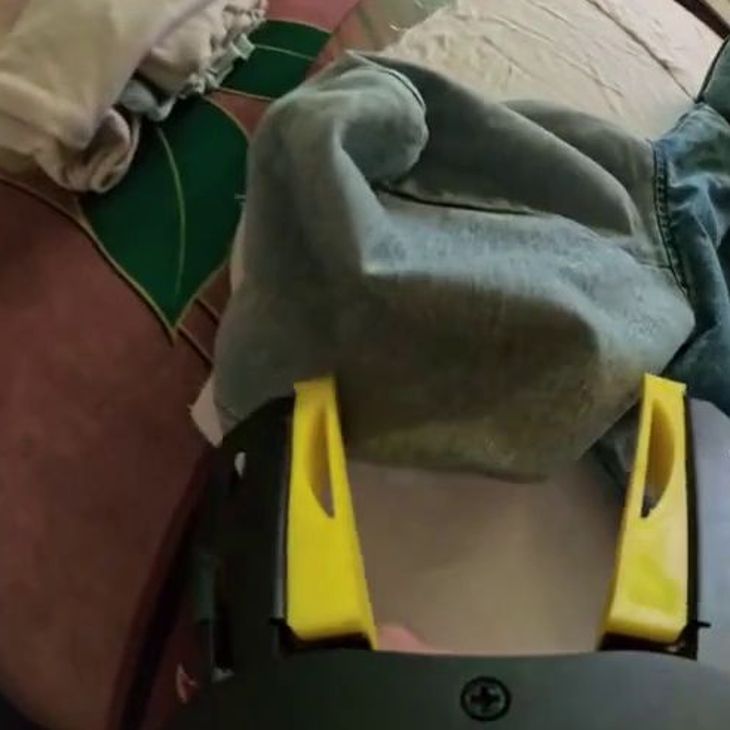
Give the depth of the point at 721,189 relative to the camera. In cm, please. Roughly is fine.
About 24 centimeters from the camera.
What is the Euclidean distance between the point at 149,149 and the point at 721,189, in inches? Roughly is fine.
approx 19 inches
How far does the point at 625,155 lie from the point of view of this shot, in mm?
About 223 millimeters from the camera.
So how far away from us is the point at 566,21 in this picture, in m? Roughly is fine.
Estimated at 0.32 meters.
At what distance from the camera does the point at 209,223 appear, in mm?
296 millimeters from the camera.
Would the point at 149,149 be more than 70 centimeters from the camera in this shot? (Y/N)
N.
